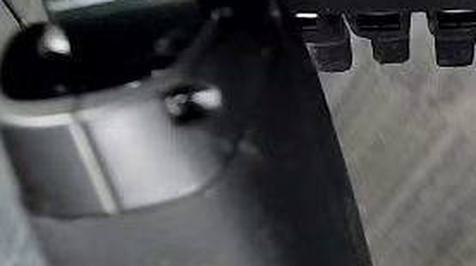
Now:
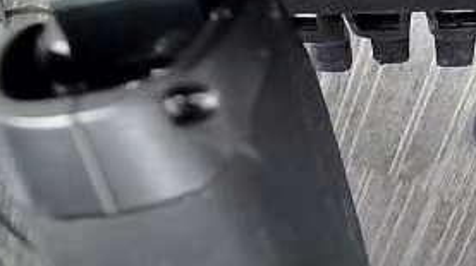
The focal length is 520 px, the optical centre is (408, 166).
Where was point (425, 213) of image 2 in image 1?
[441, 141]
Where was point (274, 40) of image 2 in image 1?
on the gripper
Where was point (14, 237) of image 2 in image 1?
hidden
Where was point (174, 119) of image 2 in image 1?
on the gripper
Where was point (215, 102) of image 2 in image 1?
on the gripper
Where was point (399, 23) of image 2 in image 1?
on the gripper
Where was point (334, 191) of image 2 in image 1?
on the gripper
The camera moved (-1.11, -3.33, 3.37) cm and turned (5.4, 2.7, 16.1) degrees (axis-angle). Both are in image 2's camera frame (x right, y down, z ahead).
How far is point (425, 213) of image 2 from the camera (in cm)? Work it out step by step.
Same point in image 1: (441, 141)
Lens distortion: small
Without the rotation = (441, 141) rotated by (-5.4, -2.7, -16.1) degrees = (415, 185)
Parallax in y = 185 - 213 = -28 px
Pixels from centre = 185 - 166 = 19 px
Depth = (focal length × move down - pixels from centre × move ahead) / parallax = (520 × (-3.33) - 19 × 3.37) / (-28) = (-1731.6 - 64.03) / (-28) = -1795.63 / (-28) = 64.1 cm
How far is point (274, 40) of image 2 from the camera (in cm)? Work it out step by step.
Same point in image 1: it moves with the camera, so can't triangulate
Depth ≈ 5.9 cm
